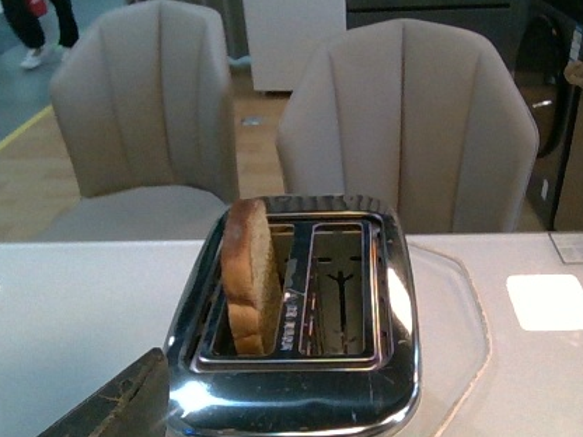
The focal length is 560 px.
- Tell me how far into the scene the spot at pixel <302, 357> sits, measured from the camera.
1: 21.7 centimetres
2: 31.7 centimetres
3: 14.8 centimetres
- 2
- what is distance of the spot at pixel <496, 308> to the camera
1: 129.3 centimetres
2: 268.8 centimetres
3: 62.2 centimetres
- 3
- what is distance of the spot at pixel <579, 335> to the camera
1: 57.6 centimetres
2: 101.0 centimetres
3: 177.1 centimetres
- 1
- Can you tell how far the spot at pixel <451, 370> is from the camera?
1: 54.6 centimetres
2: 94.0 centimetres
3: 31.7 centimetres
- 1
